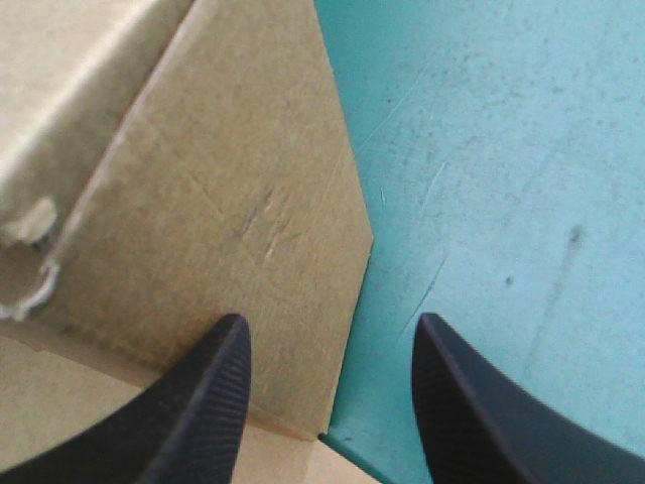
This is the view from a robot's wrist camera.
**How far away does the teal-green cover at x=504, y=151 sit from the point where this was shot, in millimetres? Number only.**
260

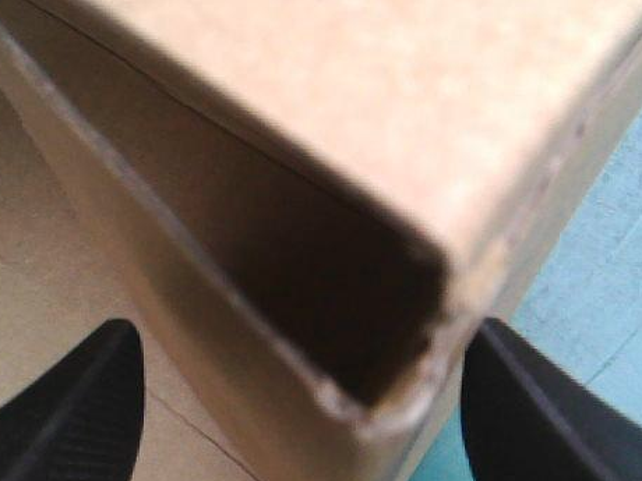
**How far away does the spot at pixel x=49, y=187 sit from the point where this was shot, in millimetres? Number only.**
285

